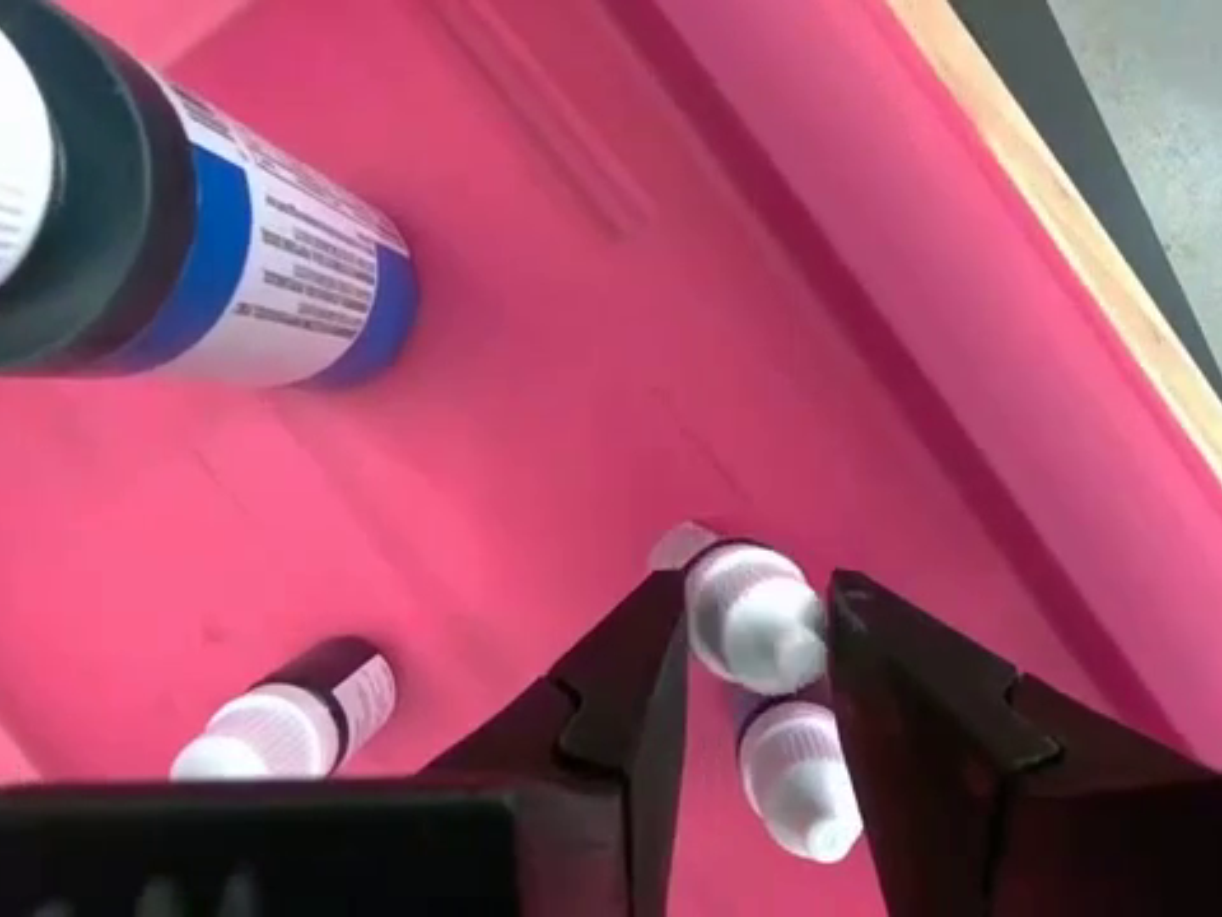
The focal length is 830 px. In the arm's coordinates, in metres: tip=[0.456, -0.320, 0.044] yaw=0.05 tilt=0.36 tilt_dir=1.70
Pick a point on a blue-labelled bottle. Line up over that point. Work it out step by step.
Blue-labelled bottle: pixel (192, 233)
Going straight down, the gripper lands at: (765, 600)
Gap right in the image ~ -0.058 m
Gap up in the image ~ 0.040 m
Image right, in the arm's axes = (cos(yaw), sin(yaw)) = (cos(0.05), sin(0.05)) = (0.999, 0.050)
Image up, in the arm's axes = (-sin(yaw), cos(yaw)) = (-0.050, 0.999)
Move = gap right * image right + gap up * image up = -0.058 * (0.999, 0.050) + 0.040 * (-0.050, 0.999) = (-0.060, 0.037) m
Target = tip + move = (0.456, -0.320) + (-0.060, 0.037) = (0.396, -0.283) m
Distance to move = sqrt((-0.060)**2 + 0.037**2) = 0.070 m
Lined up before the move (within 0.02 m)? 0.070 >= 0.02, so no
